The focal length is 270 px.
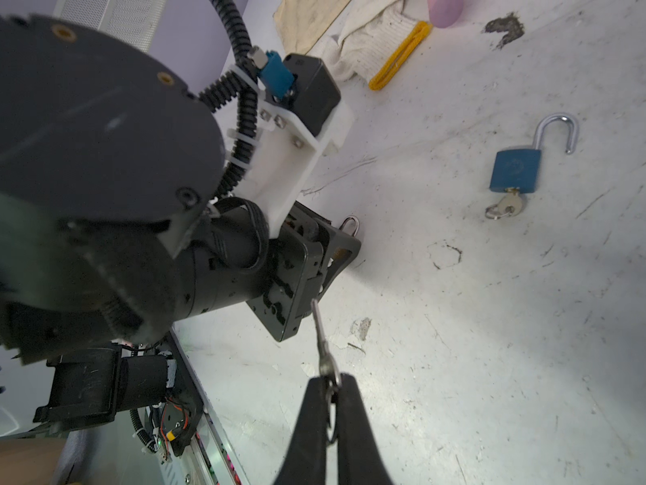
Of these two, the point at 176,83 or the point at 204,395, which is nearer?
the point at 176,83

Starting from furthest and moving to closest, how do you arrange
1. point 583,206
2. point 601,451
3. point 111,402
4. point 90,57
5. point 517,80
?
1. point 111,402
2. point 517,80
3. point 583,206
4. point 601,451
5. point 90,57

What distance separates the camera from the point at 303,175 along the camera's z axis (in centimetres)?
15.5

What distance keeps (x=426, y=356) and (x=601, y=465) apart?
9.1 centimetres

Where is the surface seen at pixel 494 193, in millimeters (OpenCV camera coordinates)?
(119, -32, 185)

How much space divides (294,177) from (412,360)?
0.147m

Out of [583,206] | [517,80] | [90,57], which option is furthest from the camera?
[517,80]

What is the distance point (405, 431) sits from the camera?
0.192 meters

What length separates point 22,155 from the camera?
0.054 meters

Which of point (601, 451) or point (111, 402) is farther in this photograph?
point (111, 402)

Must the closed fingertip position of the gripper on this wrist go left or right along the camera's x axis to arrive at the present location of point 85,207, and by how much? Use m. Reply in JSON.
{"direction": "left", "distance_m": 0.050}

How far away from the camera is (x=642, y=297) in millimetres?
132

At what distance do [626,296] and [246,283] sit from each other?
20.1 cm

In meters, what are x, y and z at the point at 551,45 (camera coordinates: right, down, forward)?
(0.157, -0.127, 0.179)

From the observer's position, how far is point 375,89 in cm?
26.7

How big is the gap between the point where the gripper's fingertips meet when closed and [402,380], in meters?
0.127

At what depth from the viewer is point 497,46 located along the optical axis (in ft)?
0.664

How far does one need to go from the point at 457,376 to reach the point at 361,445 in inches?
5.60

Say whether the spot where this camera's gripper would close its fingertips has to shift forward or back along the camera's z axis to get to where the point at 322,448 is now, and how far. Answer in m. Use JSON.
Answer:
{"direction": "back", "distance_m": 0.029}

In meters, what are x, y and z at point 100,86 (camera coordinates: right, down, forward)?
(-0.057, -0.037, 0.070)

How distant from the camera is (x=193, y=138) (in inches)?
3.19

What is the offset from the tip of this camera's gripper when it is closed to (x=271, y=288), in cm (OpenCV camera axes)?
(-3.3, -2.1, 7.7)

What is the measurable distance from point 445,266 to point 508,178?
0.067 m

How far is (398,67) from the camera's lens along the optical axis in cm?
25.6

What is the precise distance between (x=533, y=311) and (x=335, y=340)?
0.486ft

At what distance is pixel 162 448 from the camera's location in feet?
1.238
